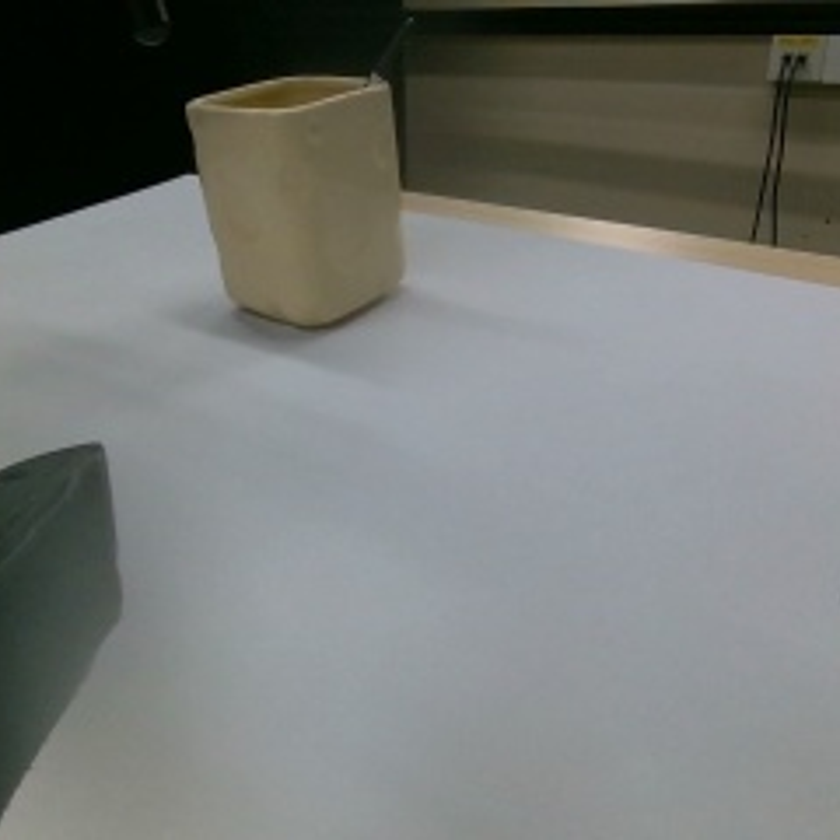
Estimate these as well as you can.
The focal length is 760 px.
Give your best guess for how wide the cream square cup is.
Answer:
9.5 cm
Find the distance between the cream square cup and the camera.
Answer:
33.3 cm
